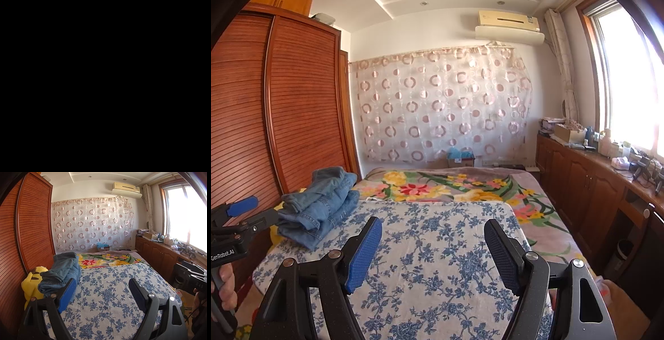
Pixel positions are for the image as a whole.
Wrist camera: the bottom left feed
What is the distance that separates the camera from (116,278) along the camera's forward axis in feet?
1.472

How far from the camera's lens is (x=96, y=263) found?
121.9cm

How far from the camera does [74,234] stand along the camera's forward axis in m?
2.001

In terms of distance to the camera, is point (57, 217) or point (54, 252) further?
point (57, 217)

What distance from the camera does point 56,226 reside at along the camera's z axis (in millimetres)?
1830

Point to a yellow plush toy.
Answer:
[32, 283]

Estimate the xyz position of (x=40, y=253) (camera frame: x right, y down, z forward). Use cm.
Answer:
(-80.8, -5.5, 80.2)

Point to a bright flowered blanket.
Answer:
[106,259]

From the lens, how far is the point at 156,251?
1.445 meters

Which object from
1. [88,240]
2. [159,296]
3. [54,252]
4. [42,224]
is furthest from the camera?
[88,240]

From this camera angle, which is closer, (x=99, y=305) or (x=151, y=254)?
(x=99, y=305)

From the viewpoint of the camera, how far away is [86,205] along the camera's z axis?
174.6cm

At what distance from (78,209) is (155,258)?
225.1cm

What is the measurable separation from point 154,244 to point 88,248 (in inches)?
66.83

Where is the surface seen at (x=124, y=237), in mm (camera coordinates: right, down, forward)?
(640, -584, 2198)

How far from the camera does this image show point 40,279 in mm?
535

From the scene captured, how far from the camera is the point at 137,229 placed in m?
2.162

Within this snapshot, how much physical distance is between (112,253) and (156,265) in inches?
40.18

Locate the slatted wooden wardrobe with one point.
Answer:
(25, 230)

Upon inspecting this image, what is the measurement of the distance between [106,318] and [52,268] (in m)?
0.353

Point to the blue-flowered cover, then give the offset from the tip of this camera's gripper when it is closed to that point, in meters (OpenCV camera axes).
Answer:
(110, 294), offset (0.034, 0.138, 0.211)
